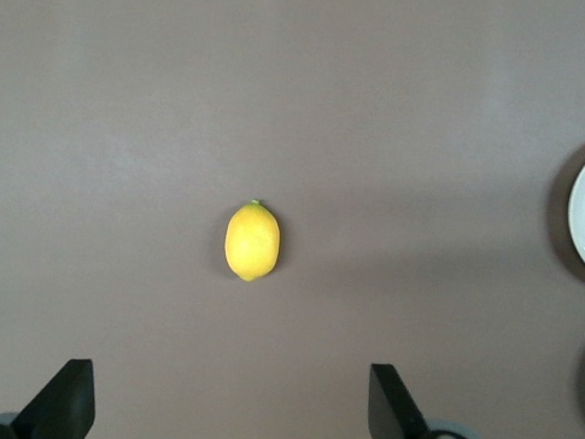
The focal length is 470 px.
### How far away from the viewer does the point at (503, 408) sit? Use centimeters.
It's 60.0cm away.

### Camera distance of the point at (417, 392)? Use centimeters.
Roughly 59.4cm.

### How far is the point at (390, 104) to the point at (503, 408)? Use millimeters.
402mm

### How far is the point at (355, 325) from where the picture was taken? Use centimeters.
Somewhere near 58.6cm.

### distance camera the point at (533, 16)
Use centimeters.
The point at (533, 16) sits about 56.7cm away.

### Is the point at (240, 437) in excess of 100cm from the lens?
No.

